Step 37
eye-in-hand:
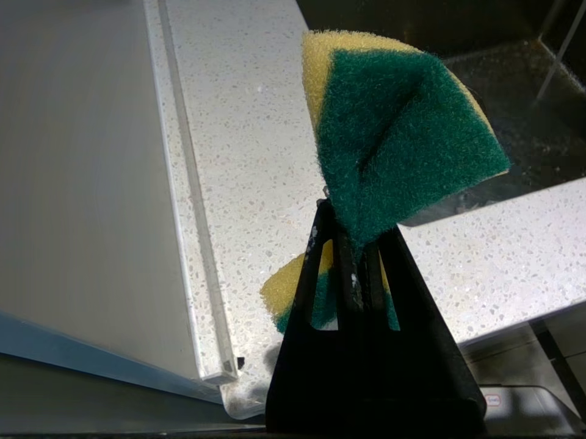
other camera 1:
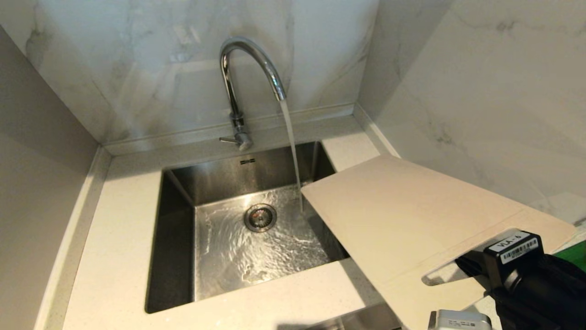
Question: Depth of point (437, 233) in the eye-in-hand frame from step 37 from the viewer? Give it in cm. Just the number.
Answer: 32.6

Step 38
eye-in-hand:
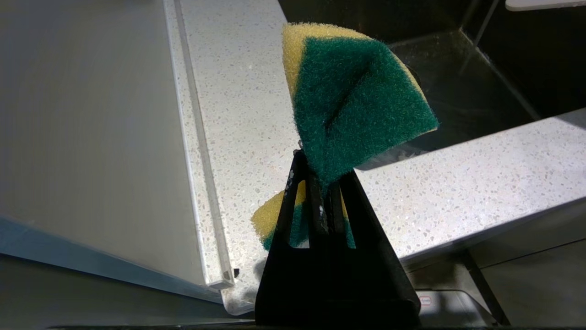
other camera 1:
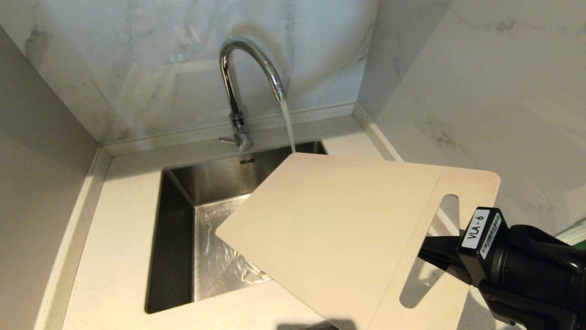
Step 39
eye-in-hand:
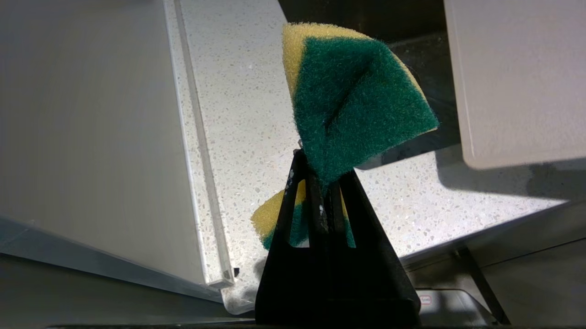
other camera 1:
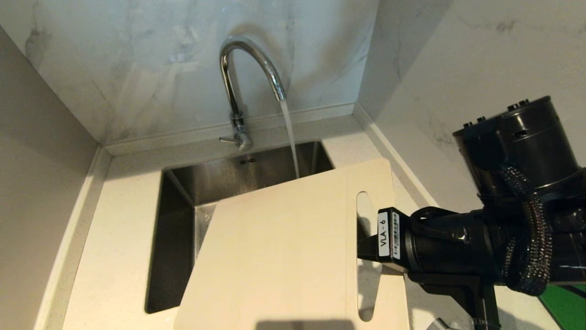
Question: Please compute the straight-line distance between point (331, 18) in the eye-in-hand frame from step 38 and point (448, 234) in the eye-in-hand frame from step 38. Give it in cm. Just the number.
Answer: 51.1

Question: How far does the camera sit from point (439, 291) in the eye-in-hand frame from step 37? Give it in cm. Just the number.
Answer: 30.2

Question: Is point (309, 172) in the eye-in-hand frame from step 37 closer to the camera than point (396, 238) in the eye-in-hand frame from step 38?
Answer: no

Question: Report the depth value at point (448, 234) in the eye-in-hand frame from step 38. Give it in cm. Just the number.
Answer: 30.1

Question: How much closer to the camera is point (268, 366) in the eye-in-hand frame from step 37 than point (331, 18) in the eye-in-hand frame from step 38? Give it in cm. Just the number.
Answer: 34.1

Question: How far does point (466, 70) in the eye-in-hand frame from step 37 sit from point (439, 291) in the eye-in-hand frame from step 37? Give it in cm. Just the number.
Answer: 56.9

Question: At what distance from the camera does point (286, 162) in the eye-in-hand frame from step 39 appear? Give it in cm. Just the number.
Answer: 34.3

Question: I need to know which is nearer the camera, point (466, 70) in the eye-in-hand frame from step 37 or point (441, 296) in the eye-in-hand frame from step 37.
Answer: point (441, 296) in the eye-in-hand frame from step 37

